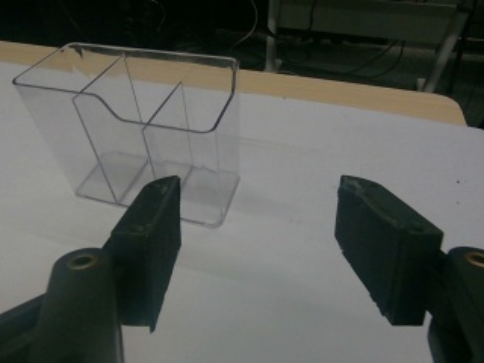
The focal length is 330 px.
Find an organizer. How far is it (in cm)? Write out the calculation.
Location: (132, 109)
Opposite edges: (118, 204), (134, 49)
Apparent size = √((134 - 118)² + (204 - 49)²) = 156 px
Actual size ≈ 11.4 cm
Distance from the camera = focal length × actual size / apparent size = 330 × 11.4 / 156 = 24.1 cm
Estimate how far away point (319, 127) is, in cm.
31.6
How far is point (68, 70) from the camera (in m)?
0.230
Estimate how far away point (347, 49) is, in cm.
183.0
